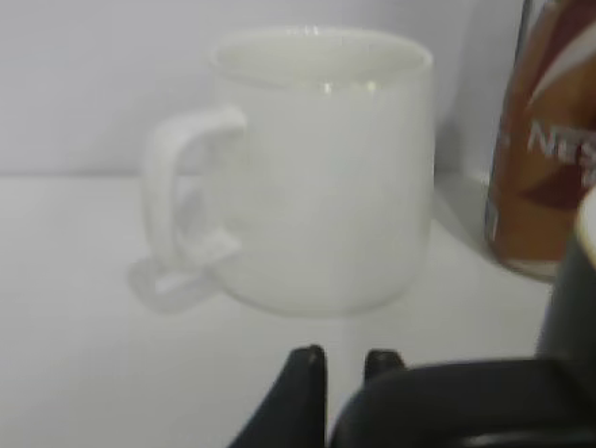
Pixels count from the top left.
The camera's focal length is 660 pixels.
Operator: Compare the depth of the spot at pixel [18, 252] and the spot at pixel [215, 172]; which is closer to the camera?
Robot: the spot at pixel [215, 172]
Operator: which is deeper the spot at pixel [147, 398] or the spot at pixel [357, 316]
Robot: the spot at pixel [357, 316]
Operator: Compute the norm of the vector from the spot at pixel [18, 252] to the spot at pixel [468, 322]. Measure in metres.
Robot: around 0.181 meters
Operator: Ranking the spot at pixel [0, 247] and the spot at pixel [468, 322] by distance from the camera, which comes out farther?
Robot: the spot at pixel [0, 247]
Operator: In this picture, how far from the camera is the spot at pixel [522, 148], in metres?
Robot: around 0.247 meters
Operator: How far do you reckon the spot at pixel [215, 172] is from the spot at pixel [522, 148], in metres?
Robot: around 0.114 meters
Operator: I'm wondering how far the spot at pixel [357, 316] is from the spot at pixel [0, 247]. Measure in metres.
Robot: around 0.151 meters
